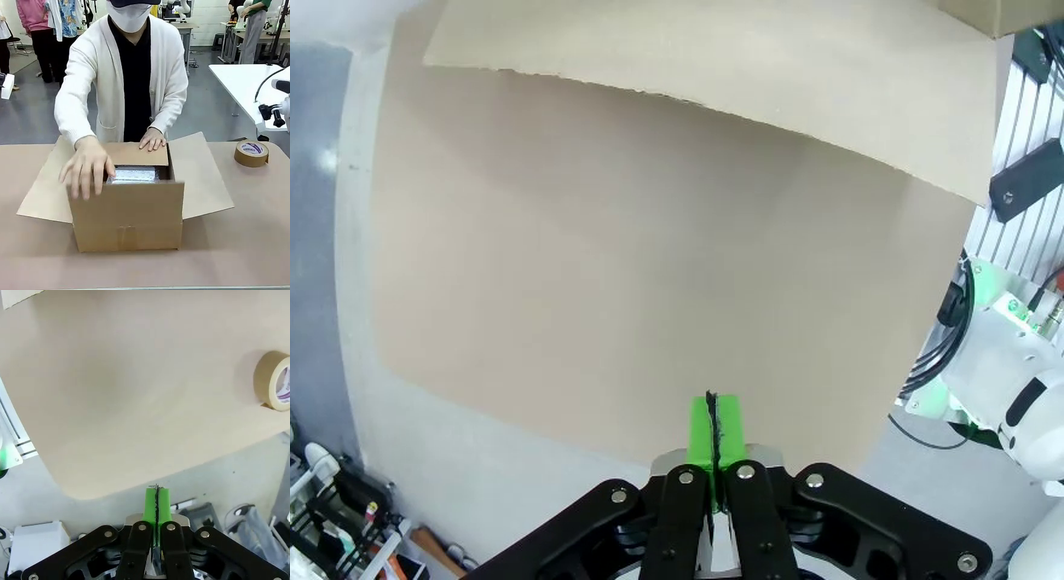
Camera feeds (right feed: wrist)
The spot at (409,159) and the spot at (678,177): distance, in cm?
=> 27.7
Along the viewing direction, how far away is the tan table near (606,290), in cm?
=> 39.9
How far is it from the tan table near (606,290) over to the spot at (817,267), in cm?
=> 19.1
Is the camera closer to the spot at (382,328) than to the spot at (817,267)? Yes or no?
=> No
distance camera the spot at (678,177)
Answer in cm.
=> 35.8
